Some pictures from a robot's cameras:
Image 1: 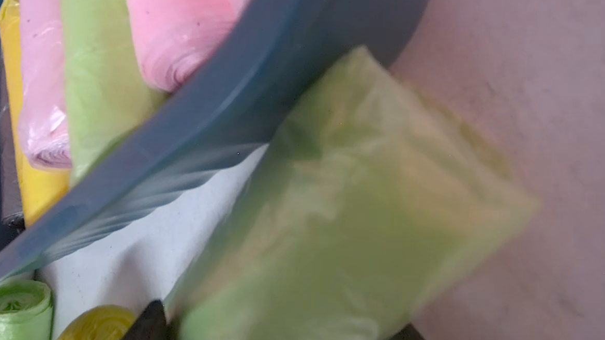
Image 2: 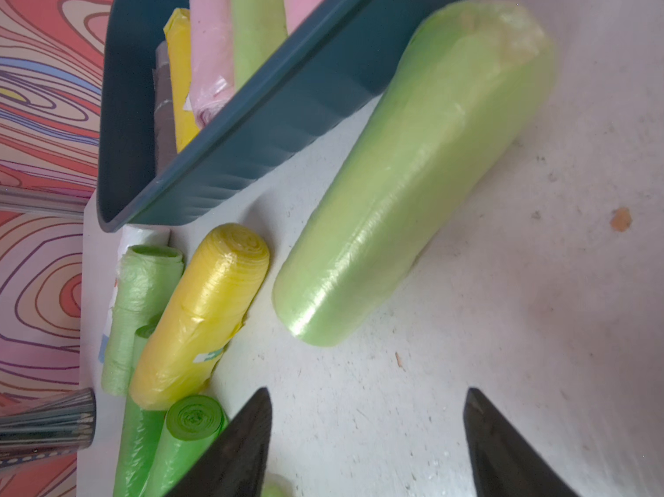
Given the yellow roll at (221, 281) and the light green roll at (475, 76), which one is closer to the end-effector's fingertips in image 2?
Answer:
the light green roll
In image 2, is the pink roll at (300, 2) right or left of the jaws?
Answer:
left
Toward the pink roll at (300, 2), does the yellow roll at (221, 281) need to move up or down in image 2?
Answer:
up
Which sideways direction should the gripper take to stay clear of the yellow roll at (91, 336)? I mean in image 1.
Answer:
right
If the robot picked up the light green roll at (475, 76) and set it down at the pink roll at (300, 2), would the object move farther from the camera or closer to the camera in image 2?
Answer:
farther
